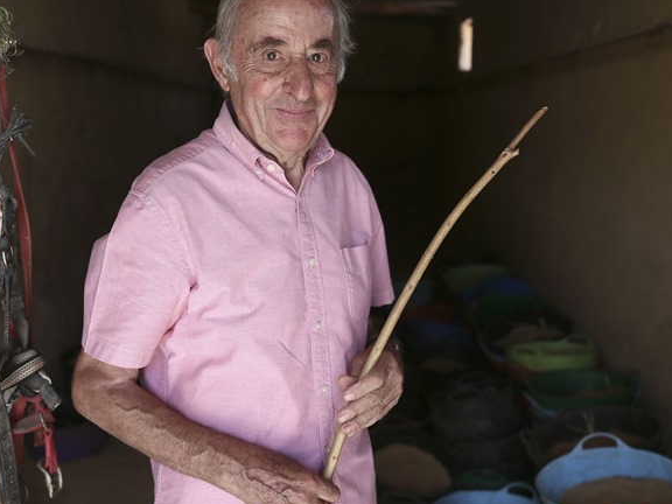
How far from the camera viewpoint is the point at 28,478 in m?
3.97

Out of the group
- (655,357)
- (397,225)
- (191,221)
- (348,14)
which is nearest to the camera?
(191,221)

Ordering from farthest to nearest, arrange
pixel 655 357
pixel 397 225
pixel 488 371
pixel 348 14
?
1. pixel 397 225
2. pixel 488 371
3. pixel 655 357
4. pixel 348 14

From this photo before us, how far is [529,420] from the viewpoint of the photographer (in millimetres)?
4160

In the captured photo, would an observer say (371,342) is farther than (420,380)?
No

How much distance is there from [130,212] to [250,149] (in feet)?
0.89

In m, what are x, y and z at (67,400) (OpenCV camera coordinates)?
(-1.57, 0.87, 4.54)

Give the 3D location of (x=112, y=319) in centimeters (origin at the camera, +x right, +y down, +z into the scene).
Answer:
(-39, 12, 135)

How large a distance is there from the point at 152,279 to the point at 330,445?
46 cm

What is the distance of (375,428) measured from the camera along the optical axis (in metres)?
3.93

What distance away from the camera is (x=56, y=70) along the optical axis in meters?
4.74

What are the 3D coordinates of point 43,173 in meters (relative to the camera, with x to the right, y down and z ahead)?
(-1.73, -0.46, 4.58)

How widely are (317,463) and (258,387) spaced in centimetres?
21

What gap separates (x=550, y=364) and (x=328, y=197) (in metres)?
2.90

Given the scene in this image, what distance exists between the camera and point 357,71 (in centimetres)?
1150

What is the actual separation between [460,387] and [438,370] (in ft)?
2.09

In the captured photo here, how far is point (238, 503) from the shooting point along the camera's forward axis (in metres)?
1.45

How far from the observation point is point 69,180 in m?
5.03

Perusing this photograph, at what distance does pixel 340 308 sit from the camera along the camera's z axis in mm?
1560

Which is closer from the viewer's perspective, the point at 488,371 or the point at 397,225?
the point at 488,371

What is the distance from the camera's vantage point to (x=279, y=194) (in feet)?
5.06

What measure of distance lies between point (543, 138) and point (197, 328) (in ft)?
14.7

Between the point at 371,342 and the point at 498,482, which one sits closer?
the point at 371,342
